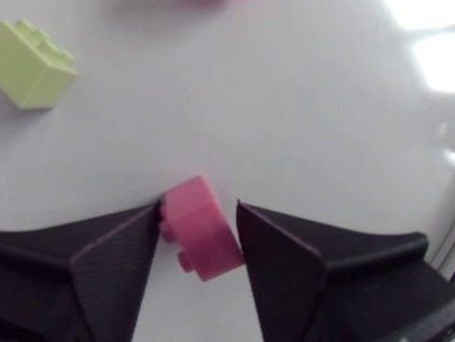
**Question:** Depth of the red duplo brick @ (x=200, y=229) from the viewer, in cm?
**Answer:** 9 cm

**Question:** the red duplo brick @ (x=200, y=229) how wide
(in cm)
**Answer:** 2 cm

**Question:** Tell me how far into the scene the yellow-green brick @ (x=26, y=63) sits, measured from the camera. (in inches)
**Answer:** 3 in

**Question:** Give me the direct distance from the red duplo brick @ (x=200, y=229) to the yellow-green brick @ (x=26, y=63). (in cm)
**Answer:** 9 cm

